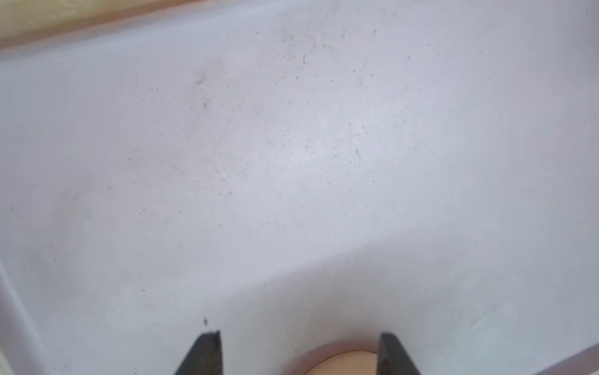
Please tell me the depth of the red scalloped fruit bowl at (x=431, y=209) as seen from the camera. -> No red scalloped fruit bowl in view, so I can't say.
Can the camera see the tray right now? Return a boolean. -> True
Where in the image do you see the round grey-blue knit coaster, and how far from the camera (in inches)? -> I'd need a view that shows the round grey-blue knit coaster, and this one doesn't.
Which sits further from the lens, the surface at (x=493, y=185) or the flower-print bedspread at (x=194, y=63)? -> I don't see a flower-print bedspread.
